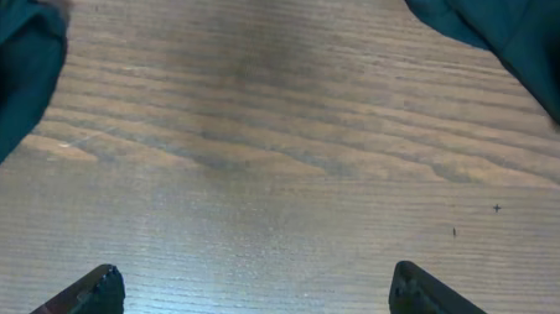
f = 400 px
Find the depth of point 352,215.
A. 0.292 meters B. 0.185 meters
A
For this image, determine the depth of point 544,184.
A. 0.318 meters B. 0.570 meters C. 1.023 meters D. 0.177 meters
A
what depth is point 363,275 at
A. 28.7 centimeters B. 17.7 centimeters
A
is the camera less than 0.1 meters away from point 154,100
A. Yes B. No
B
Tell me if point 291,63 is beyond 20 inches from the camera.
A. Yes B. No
B
